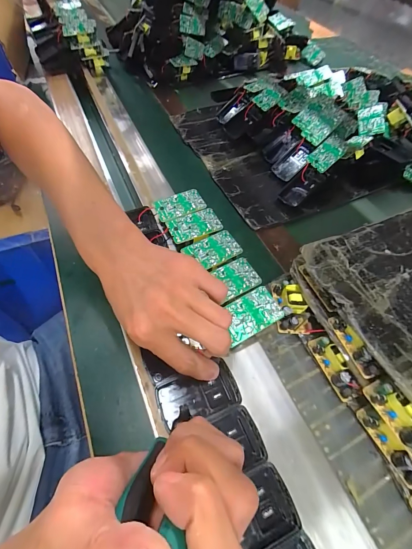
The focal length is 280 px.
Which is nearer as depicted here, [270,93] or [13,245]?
[13,245]

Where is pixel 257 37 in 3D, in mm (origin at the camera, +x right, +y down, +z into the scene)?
(130, -605, 673)

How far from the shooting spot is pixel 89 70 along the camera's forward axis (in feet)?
1.828

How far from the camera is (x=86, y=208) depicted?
0.834 ft

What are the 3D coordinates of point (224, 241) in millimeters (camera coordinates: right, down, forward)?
(20, -41, 329)

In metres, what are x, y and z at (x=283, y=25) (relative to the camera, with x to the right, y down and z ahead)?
(0.207, -0.676, 0.715)

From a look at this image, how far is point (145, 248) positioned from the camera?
0.246 m

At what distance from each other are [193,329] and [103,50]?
0.667m

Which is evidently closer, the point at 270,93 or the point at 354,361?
the point at 354,361

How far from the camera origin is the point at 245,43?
2.177 ft

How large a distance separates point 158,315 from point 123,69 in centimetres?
75.4

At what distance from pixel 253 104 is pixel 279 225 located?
0.251 m

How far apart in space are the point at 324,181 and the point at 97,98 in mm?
445

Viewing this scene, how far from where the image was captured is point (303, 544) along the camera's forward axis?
22.2 centimetres

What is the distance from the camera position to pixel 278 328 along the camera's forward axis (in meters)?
0.343

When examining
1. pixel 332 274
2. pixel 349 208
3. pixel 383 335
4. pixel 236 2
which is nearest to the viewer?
pixel 383 335

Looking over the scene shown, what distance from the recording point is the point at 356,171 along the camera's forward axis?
1.541ft

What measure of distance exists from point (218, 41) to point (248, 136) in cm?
32.4

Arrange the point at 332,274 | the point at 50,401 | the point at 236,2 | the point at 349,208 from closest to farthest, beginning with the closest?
the point at 332,274 < the point at 50,401 < the point at 349,208 < the point at 236,2

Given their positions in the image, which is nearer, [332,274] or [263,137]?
[332,274]

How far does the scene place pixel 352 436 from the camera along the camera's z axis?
302 mm

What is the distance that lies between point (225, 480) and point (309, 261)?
236 mm

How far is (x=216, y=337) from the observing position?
0.718 feet
